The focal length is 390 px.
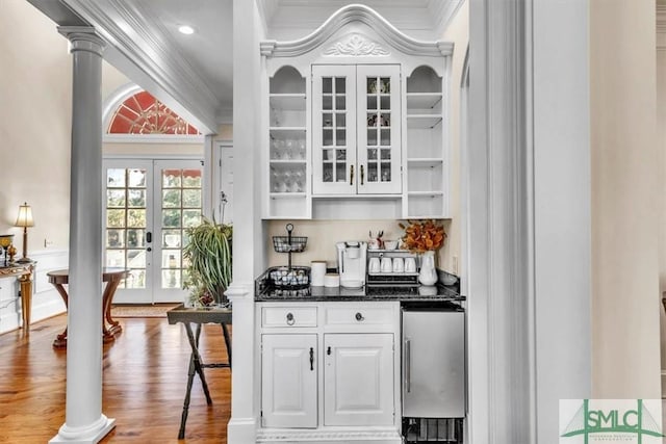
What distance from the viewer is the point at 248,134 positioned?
2348 mm

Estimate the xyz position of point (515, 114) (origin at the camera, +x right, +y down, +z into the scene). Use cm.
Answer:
(20, -12, 43)

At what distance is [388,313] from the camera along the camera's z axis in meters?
2.40

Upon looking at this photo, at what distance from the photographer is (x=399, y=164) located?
2.75 m

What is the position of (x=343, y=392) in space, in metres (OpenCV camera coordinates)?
(0.07, 1.04, 2.38)

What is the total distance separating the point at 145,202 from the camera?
20.5ft

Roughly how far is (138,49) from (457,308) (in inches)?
118

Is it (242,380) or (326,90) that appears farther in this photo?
(326,90)

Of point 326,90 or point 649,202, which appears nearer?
point 649,202

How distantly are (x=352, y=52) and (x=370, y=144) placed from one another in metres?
0.65

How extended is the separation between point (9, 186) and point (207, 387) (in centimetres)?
388

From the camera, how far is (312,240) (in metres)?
3.08

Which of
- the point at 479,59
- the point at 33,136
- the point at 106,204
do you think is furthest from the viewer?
the point at 106,204

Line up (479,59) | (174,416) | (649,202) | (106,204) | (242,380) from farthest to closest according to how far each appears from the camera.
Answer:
(106,204)
(174,416)
(242,380)
(479,59)
(649,202)

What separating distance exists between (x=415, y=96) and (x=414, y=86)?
1.03 ft

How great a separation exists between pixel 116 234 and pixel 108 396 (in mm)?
3772

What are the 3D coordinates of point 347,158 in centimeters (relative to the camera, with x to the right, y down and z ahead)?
(10, -44, 275)

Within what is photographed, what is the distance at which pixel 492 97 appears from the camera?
447 mm

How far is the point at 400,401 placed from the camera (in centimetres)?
238

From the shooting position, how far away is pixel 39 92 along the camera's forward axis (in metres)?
5.27

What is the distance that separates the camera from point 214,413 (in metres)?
2.76

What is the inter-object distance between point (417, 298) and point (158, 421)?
194cm

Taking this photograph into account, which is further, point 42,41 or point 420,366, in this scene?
point 42,41
